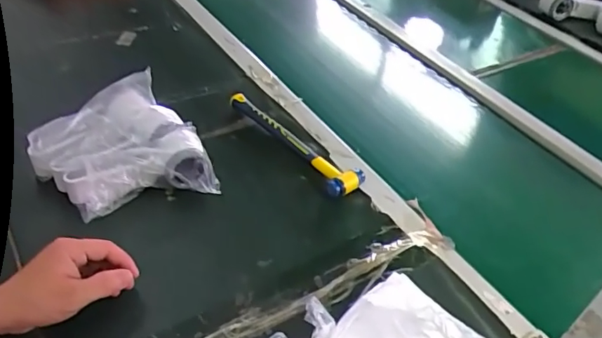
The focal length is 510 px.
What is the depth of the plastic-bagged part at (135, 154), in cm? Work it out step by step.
Opposite edges: (58, 190), (196, 128)
True size ≈ 18.6 cm
Size in the image = sqrt((196 - 58)^2 + (190 - 128)^2) = 151 px
Distance from the camera = focal length * true size / size in the image = 510 * 18.6 / 151 = 62.8 cm
